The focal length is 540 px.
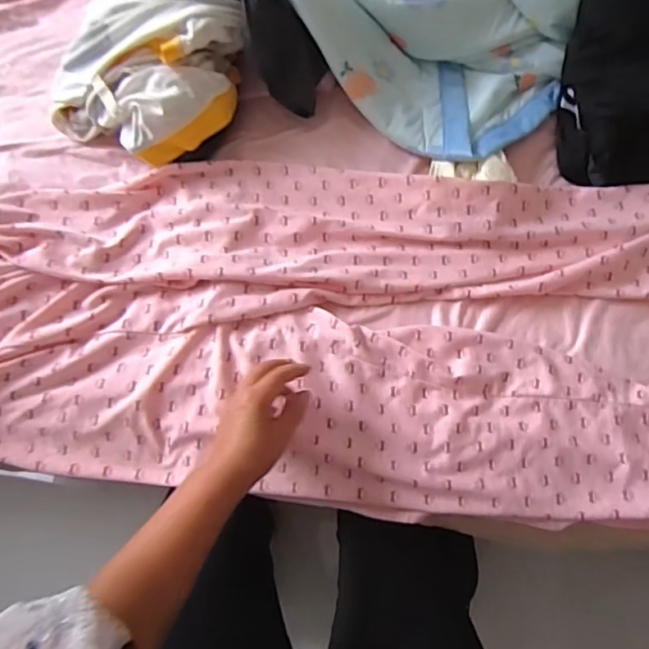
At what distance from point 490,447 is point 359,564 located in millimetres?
210

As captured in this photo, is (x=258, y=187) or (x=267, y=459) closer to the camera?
(x=267, y=459)

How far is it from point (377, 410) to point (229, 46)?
1.558 feet

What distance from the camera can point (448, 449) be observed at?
22.05 inches

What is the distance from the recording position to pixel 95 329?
2.128ft

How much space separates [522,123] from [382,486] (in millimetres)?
502

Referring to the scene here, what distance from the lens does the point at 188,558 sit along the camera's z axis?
431 millimetres

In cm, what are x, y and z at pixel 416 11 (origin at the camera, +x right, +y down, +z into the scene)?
(12.1, -40.1, 69.4)

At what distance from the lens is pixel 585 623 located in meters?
1.072

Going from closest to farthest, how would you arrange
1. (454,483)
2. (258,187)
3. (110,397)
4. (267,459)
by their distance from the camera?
(267,459) → (454,483) → (110,397) → (258,187)

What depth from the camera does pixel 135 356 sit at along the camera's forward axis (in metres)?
0.629

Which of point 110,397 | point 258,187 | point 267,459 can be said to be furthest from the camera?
point 258,187

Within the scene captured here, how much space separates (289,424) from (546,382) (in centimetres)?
28.9

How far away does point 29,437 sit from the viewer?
2.078 ft

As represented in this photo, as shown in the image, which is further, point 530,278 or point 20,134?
point 20,134

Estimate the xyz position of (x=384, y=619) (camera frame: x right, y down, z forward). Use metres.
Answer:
(0.069, 0.334, 0.587)

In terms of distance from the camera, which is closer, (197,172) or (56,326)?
(56,326)

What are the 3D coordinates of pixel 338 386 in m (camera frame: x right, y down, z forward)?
(0.018, 0.069, 0.589)

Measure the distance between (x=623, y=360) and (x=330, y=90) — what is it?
512 mm

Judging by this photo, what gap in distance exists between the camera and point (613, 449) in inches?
21.52

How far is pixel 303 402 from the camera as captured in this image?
54.2cm

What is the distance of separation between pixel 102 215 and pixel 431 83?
46.7 centimetres

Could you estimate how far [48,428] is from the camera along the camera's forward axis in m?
0.631
